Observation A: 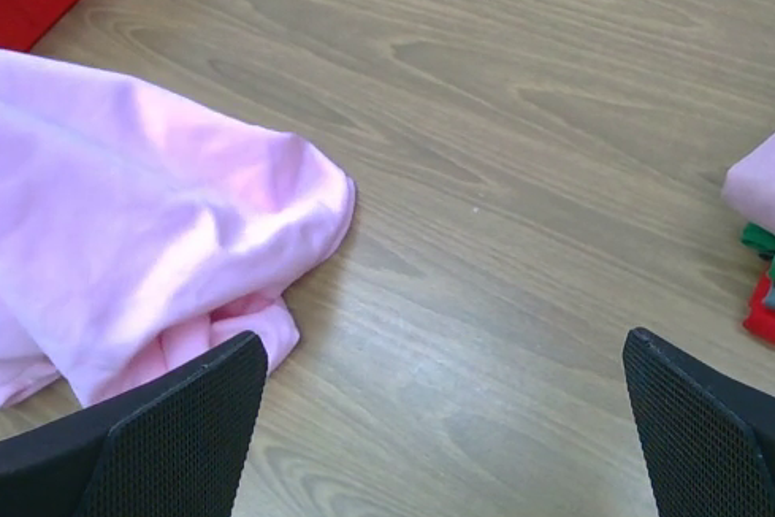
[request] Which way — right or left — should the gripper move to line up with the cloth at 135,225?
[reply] left
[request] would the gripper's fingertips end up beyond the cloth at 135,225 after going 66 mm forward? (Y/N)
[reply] N
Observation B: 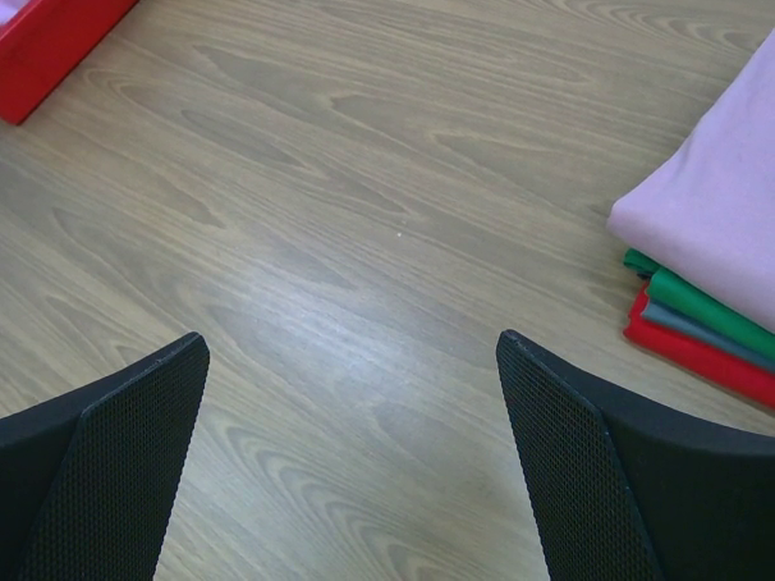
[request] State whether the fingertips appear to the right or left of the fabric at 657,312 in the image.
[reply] left
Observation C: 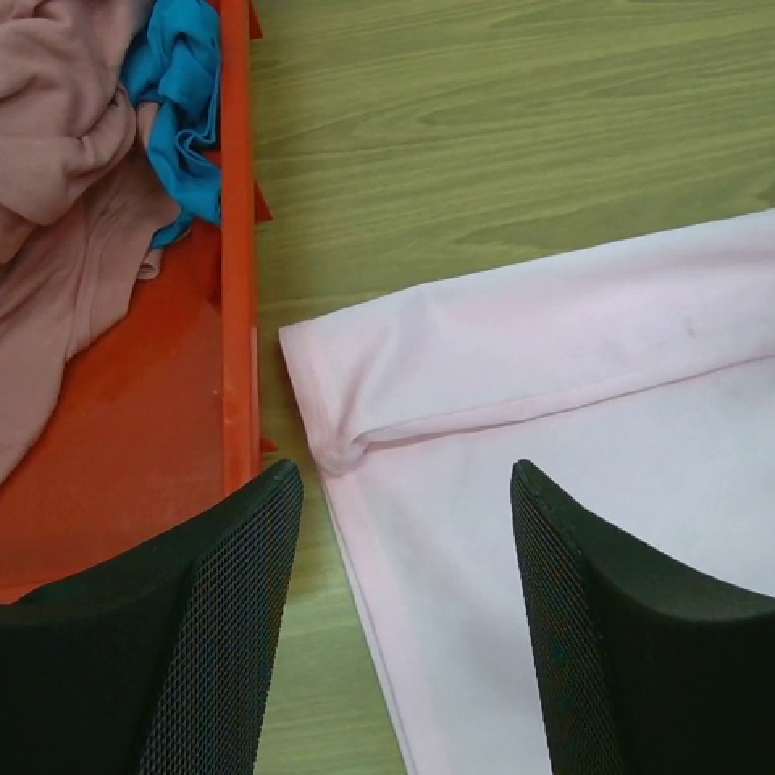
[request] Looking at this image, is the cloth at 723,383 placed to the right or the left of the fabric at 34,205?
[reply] right
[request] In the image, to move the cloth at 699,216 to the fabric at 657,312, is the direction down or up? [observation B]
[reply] down
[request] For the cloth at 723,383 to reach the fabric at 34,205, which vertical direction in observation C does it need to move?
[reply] up
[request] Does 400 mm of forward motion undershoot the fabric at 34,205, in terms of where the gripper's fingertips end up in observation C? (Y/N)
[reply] N
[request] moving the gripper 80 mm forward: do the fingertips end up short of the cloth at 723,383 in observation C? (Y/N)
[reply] Y
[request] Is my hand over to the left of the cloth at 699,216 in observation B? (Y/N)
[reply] Y
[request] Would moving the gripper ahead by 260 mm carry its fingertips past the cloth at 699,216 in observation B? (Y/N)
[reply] Y
